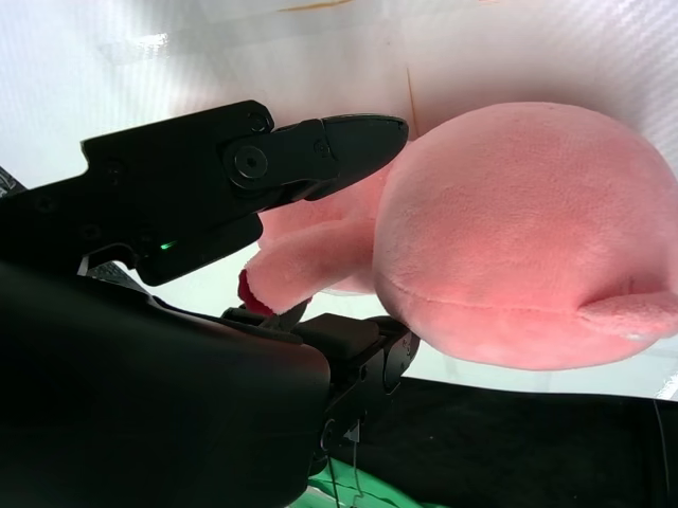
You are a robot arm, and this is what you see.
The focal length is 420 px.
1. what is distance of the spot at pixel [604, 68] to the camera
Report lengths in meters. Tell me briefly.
That's 0.161 m.
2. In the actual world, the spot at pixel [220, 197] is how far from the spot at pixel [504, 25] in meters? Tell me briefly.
~0.139 m
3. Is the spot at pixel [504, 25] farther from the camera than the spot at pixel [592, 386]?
No
